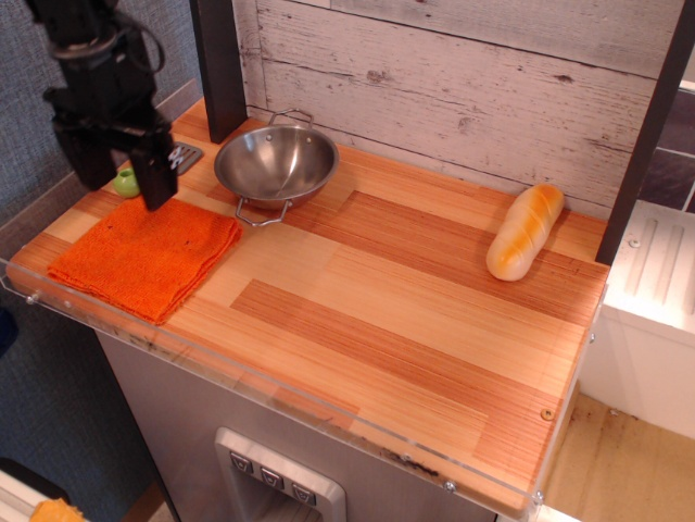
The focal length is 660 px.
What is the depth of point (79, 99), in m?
0.403
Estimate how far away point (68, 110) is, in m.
0.418
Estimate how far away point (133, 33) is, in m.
0.400
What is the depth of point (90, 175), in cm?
45.7
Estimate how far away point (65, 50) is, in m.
0.374
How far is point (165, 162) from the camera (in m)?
0.415
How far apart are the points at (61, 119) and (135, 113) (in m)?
0.063
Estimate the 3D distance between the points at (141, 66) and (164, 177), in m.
0.071
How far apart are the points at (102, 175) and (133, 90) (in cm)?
8.1
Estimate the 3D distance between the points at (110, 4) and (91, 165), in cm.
12.2
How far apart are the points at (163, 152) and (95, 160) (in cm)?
7.7
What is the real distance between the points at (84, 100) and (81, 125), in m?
0.037
